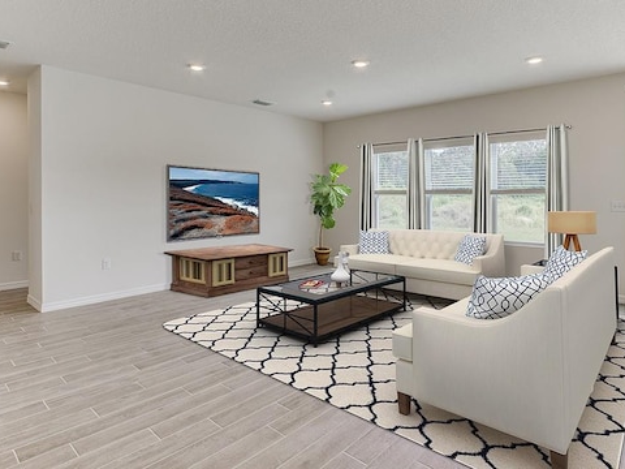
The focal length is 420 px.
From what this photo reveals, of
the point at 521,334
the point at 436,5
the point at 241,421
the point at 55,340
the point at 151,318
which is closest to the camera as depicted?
the point at 521,334

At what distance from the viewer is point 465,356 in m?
2.01

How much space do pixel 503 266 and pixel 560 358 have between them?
3.61 m

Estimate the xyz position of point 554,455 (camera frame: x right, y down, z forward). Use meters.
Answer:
(1.04, 0.95, 1.78)

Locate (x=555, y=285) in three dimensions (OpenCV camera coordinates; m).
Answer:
(1.02, 0.22, 1.74)

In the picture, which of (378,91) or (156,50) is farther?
(378,91)

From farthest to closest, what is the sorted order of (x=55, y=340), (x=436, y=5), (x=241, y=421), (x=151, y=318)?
1. (x=151, y=318)
2. (x=55, y=340)
3. (x=436, y=5)
4. (x=241, y=421)

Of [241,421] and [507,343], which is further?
[241,421]

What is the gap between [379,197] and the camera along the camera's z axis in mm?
7174

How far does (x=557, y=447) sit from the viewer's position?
1738mm

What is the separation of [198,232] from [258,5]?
3.60 m

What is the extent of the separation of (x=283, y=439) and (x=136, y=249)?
403 centimetres

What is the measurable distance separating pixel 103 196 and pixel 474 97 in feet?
16.3

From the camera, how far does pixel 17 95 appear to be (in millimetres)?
5879

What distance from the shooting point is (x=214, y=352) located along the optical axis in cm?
338

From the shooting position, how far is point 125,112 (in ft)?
17.3

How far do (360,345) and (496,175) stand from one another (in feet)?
11.6

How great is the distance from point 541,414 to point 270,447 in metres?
1.24

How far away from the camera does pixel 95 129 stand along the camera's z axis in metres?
5.03

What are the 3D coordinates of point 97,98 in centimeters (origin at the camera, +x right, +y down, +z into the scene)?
(-249, -158, 502)

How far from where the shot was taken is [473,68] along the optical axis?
14.8 feet

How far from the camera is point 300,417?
2.35m
